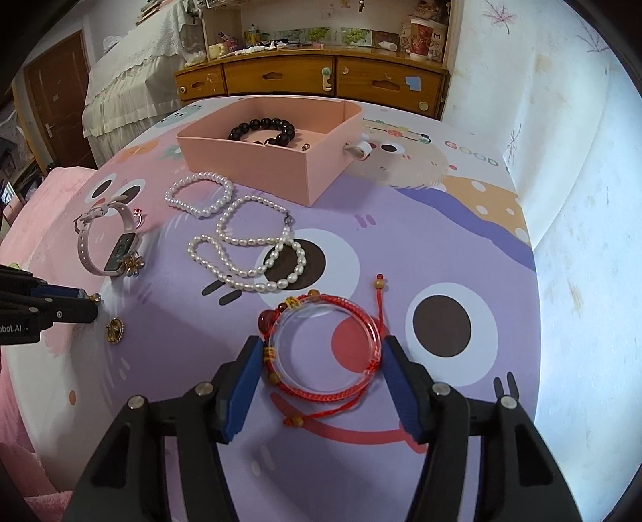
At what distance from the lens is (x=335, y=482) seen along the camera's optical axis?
88mm

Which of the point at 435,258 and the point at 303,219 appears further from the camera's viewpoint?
the point at 303,219

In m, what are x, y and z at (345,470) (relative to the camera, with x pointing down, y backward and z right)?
(0.094, -0.092, 0.011)

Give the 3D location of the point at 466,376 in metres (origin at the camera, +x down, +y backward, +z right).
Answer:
(0.057, -0.115, 0.082)

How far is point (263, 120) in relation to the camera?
0.267 m

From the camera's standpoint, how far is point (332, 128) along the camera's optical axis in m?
0.250

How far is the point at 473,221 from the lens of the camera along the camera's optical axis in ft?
0.597

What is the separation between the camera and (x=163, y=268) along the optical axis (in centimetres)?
15.8

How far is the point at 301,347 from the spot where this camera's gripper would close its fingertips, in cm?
1.2

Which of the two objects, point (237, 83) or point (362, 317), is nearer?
point (362, 317)

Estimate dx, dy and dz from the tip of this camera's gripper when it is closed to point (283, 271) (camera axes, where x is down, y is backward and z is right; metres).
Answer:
(-0.040, -0.026, -0.026)

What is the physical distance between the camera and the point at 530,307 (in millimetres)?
136

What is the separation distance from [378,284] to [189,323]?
120 millimetres

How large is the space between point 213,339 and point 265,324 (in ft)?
0.111

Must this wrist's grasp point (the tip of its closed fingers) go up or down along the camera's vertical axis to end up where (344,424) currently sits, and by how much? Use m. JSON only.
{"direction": "down", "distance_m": 0.036}

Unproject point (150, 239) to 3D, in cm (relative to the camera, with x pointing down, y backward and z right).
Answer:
(-3.3, -17.6, -15.0)

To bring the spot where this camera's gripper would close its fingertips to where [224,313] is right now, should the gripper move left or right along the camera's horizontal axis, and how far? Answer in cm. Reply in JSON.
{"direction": "left", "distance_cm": 6.0}

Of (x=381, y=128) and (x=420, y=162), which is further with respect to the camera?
(x=381, y=128)

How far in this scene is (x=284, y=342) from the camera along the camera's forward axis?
0.130 m

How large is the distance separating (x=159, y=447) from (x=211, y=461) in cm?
2.8

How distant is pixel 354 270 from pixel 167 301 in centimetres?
12.8

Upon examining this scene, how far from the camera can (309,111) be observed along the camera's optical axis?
0.792 ft

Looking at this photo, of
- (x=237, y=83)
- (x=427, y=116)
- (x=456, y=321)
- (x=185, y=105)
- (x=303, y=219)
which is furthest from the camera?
(x=185, y=105)

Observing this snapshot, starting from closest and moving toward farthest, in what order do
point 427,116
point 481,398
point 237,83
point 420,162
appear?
point 481,398 < point 420,162 < point 427,116 < point 237,83

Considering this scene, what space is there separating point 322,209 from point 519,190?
24.5cm

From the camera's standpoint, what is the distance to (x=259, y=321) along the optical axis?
5.17 inches

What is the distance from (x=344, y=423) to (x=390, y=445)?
0.027 metres
